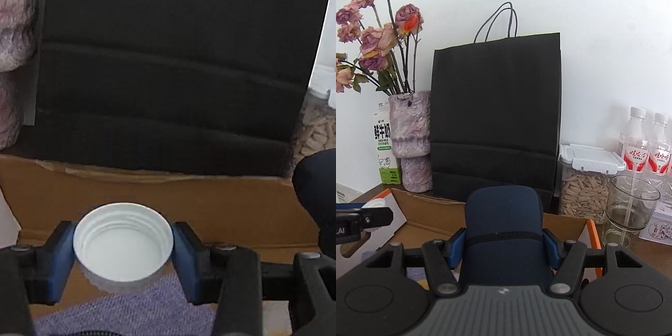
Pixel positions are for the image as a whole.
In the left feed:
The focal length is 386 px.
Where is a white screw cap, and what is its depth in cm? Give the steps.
Position in the image: (124, 247)
Edge pixels: (76, 258), (173, 234)
Size in the image = sqrt((173 - 76)^2 + (258 - 234)^2) = 100 px
Actual size: about 3.5 cm
Distance = focal length * actual size / size in the image = 386 * 3.5 / 100 = 13.5 cm
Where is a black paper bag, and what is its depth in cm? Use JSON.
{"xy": [180, 13], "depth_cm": 32.9}
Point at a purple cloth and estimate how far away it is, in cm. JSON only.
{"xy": [128, 312], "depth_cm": 22.4}
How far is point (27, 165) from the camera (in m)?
0.263
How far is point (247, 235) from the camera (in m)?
0.306
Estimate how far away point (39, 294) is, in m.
0.097
